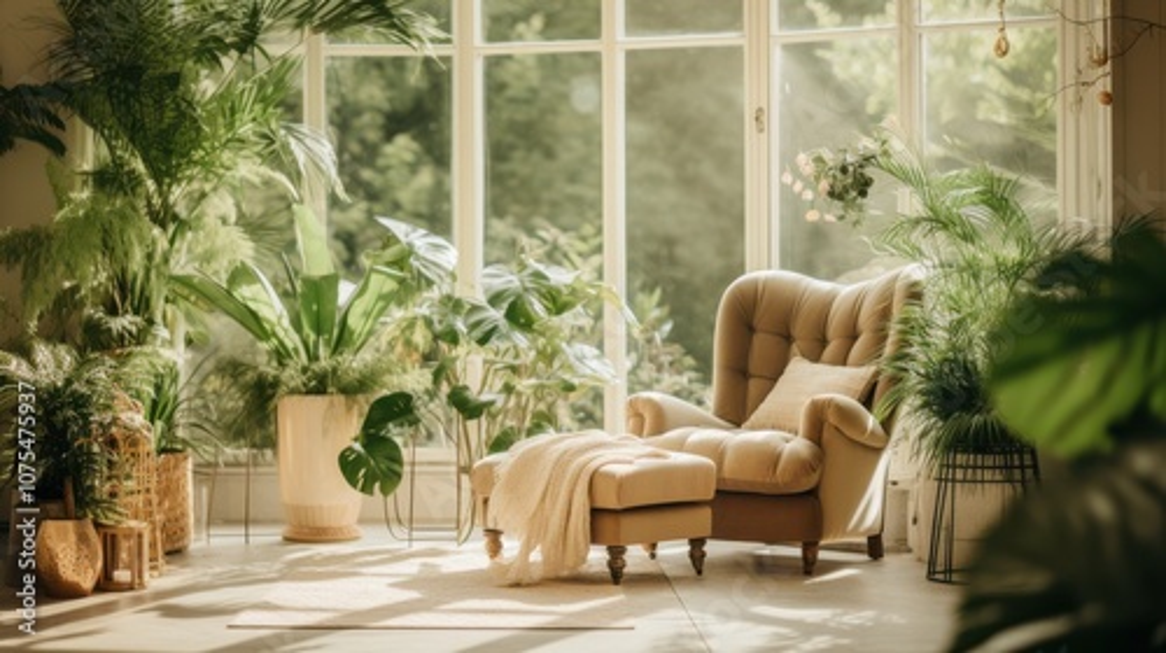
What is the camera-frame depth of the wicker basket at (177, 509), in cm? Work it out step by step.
Edge pixels: (175, 452), (175, 553)
Real span across the view: about 39.8 cm
Span in the image = 553 - 452 = 101 px
Focal length: about 1650 px
Distance = focal length * real span / span in the image = 1650 * 39.8 / 101 = 650.2 cm
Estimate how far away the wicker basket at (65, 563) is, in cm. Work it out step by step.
Edge pixels: (69, 519), (69, 598)
Real span across the view: about 26.4 cm
Span in the image = 598 - 519 = 79 px
Distance = focal length * real span / span in the image = 1650 * 26.4 / 79 = 551.4 cm
